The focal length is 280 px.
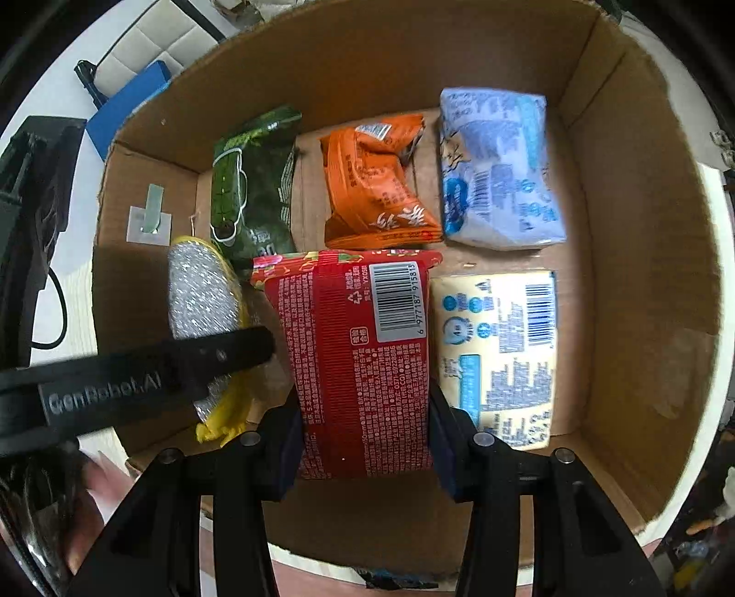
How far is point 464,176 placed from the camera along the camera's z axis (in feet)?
0.45

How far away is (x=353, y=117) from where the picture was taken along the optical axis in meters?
0.17

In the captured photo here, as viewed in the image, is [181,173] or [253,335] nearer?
[253,335]

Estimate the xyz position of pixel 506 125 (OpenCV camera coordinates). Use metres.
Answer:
(0.070, -0.092, 0.107)

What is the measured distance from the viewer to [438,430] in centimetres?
8.2

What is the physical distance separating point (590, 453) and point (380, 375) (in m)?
0.15

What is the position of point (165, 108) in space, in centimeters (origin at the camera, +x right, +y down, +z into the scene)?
(-13.0, -13.0, 11.3)

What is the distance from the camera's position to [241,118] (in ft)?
0.49

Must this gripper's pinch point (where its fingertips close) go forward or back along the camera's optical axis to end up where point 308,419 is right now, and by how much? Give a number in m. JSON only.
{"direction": "back", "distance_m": 0.034}

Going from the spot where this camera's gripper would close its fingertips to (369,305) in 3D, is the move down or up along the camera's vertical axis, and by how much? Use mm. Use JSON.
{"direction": "up", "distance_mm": 38}

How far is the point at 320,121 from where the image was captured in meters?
0.17

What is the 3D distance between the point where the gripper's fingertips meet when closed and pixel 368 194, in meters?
0.10

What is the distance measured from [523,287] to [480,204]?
0.05m

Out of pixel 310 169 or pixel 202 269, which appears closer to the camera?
pixel 202 269

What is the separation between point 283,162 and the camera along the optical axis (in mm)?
162

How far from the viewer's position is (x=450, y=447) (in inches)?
2.85

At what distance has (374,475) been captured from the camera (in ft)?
0.32

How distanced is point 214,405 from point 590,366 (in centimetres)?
22.0

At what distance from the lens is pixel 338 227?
0.16 meters

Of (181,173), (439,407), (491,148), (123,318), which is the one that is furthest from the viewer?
(181,173)

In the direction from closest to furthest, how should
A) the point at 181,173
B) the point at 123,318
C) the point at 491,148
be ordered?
the point at 491,148
the point at 123,318
the point at 181,173

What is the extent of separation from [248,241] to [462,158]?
0.13 m

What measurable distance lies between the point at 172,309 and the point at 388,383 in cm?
11.4

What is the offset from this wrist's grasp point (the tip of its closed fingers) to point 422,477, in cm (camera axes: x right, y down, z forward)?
(3.1, 5.8, 0.9)

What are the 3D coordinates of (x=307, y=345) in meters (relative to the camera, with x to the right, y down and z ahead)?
(-0.020, 0.012, 0.094)

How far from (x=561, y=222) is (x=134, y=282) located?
11.00 inches

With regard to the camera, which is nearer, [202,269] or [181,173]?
[202,269]
